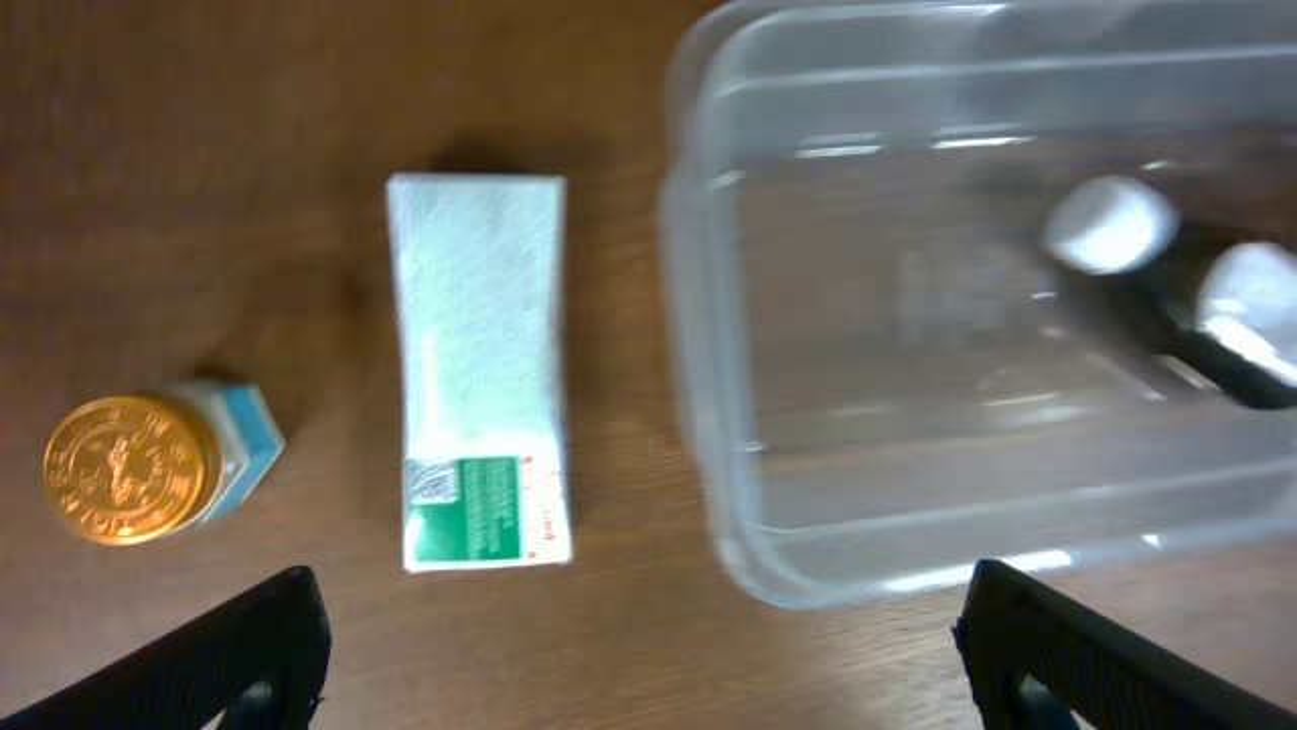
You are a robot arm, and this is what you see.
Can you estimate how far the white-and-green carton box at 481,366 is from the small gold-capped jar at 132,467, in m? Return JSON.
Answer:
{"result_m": 0.09}
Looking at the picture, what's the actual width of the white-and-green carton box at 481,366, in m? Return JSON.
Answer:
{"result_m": 0.05}
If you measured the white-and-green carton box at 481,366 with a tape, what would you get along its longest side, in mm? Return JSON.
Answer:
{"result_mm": 120}
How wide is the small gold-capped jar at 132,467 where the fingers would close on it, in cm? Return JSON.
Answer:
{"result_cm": 4}
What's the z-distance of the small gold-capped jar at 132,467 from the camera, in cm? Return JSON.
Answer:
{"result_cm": 17}
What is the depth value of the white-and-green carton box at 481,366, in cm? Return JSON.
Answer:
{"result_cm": 20}
